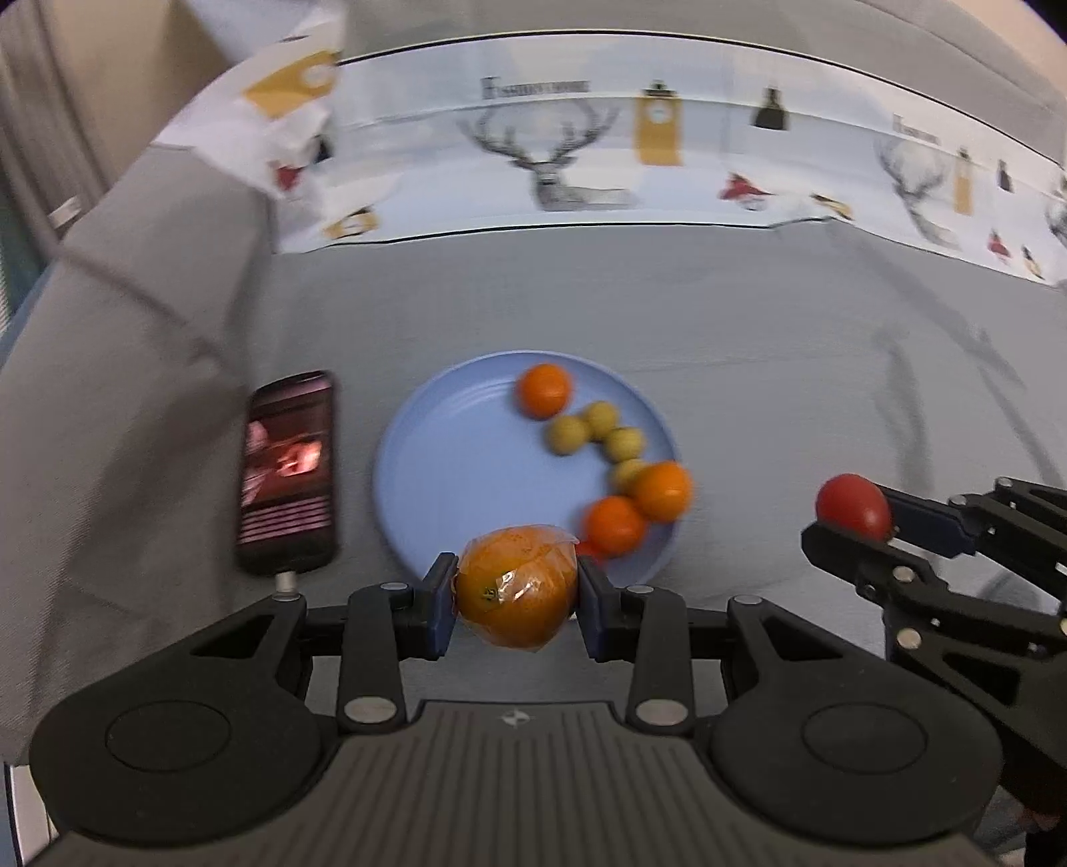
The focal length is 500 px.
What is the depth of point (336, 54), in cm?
38.8
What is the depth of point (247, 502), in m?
0.307
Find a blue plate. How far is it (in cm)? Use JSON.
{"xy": [465, 467], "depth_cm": 32.8}
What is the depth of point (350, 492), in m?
0.322
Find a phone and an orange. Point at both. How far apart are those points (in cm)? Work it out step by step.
Phone: at (287, 531), depth ~ 29.4 cm
Orange: at (661, 492), depth ~ 27.8 cm
Difference across the image ~ 23.4 cm
Depth difference = 29.4 - 27.8 = 1.6 cm
Straight-line distance = sqrt(difference across the image**2 + depth difference**2) = sqrt(23.4**2 + 1.6**2) = 23.5 cm
